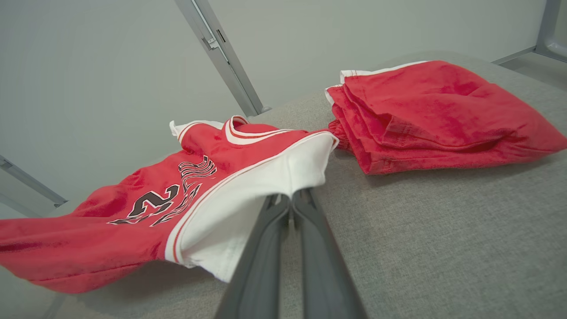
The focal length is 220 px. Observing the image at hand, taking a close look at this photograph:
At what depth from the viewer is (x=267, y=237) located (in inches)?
2.68

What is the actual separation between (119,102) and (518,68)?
1.337 metres

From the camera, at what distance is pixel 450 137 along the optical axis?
169 millimetres

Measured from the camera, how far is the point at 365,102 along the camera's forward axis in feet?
0.683

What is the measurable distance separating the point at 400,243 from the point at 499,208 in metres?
0.071

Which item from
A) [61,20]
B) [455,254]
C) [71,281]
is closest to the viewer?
[455,254]

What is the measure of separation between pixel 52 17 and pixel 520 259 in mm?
927

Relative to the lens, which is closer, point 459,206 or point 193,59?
point 459,206

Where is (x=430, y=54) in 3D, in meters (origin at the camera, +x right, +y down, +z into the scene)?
(0.249, -0.179, 0.362)

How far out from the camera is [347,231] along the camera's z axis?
6.91 inches

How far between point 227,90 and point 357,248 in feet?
2.023

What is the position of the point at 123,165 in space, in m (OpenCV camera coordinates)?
(-0.607, 0.024, 0.814)

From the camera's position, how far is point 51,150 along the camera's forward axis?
29.53 inches

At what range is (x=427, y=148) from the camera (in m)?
0.169

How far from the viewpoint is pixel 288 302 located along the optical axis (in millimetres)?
155

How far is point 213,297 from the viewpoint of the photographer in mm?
179

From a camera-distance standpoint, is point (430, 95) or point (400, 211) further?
point (430, 95)
